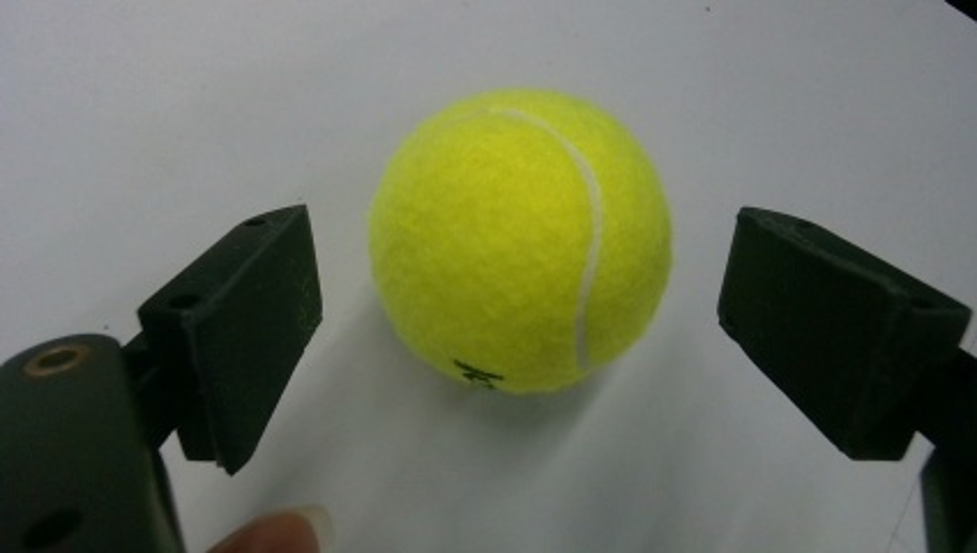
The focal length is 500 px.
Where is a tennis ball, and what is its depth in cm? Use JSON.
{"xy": [519, 226], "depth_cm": 8.3}
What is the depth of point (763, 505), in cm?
13.5
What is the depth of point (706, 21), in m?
0.207
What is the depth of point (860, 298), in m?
0.069
